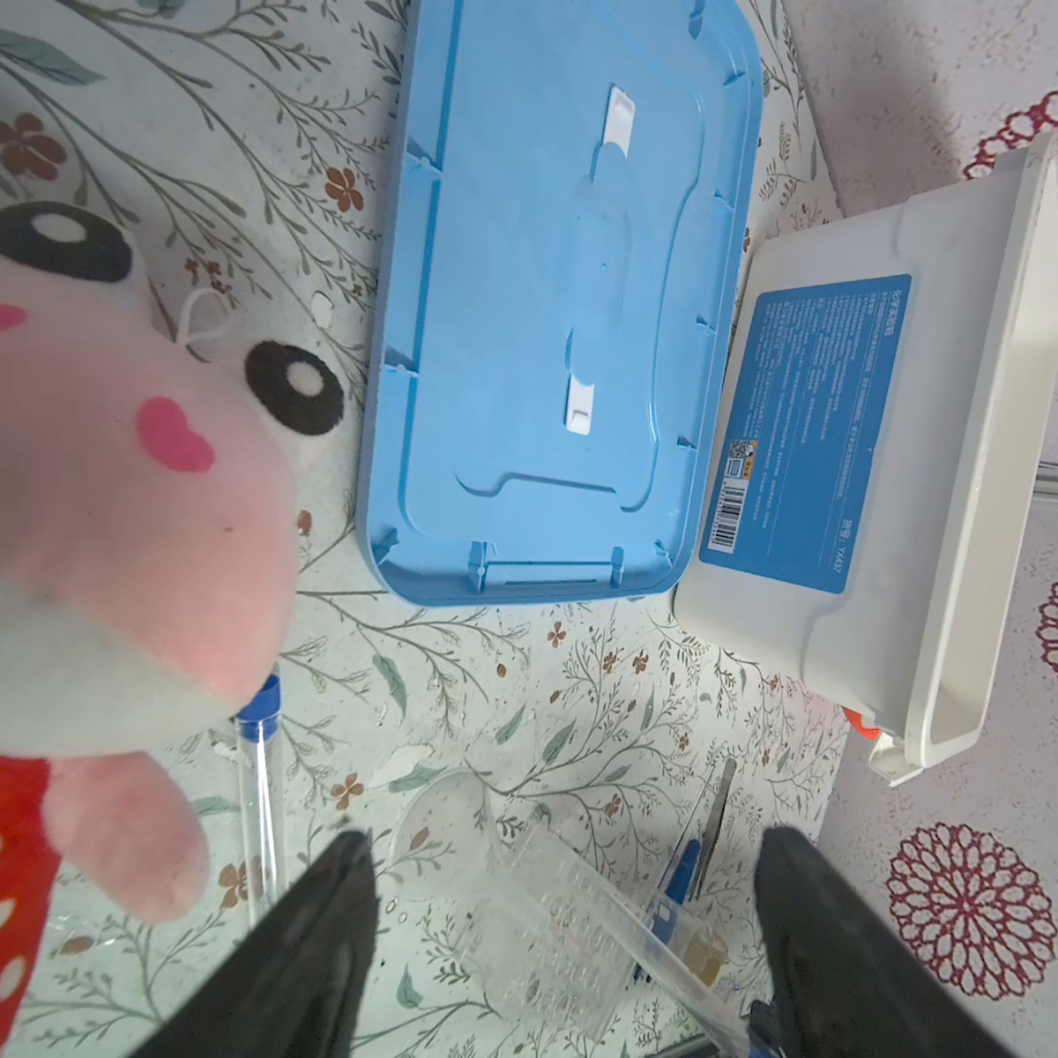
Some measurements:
Would you say the blue printed label is wider than 6 cm? Yes or no?
yes

real length of the blue printed label?
18.1 cm

closer one? the blue lid near <580, 112> / the blue printed label
the blue lid

